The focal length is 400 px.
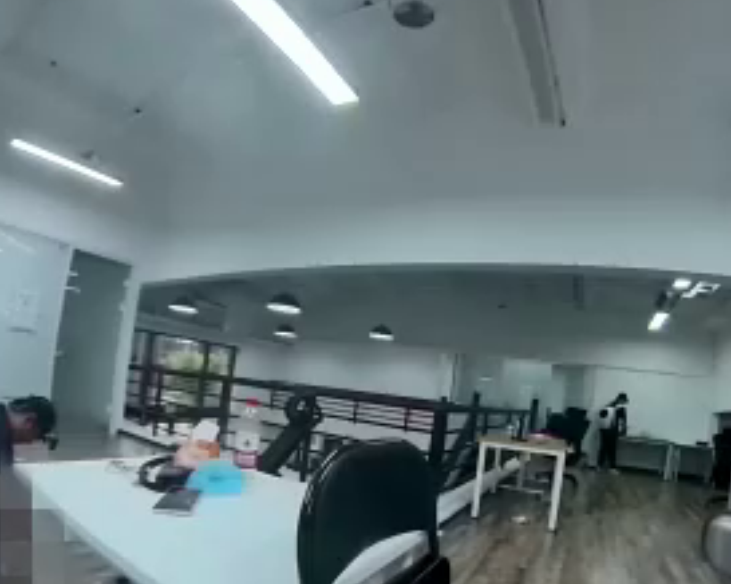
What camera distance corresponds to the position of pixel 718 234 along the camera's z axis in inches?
90.62

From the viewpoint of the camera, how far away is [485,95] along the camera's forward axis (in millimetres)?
3300

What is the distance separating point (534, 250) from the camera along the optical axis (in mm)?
2999

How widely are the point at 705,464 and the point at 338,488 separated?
6.382 metres

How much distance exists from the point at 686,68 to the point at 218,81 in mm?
3947

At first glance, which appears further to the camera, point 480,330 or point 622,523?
point 480,330

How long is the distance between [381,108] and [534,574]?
13.284 ft

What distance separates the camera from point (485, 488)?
4039 millimetres

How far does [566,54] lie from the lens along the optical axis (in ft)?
8.512

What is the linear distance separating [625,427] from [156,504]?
5.882m

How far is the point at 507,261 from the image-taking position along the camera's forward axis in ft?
10.134

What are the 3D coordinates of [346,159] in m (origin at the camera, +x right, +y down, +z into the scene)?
(-0.202, -1.328, 4.151)

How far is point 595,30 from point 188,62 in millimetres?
3381

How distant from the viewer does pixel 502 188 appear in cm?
326.1

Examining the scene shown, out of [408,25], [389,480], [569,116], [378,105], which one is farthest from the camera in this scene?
[378,105]

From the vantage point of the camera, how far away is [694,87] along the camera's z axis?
93.27 inches

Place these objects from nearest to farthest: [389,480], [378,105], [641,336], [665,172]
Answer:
[389,480] → [665,172] → [378,105] → [641,336]

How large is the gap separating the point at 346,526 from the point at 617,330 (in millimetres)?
5894

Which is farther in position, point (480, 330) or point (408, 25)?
point (480, 330)

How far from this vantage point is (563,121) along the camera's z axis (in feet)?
10.059

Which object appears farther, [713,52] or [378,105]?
[378,105]

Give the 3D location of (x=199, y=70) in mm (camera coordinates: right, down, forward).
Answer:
(-1590, -2120, 3766)

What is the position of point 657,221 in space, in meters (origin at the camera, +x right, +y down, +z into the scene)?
(2.095, -0.626, 2.561)
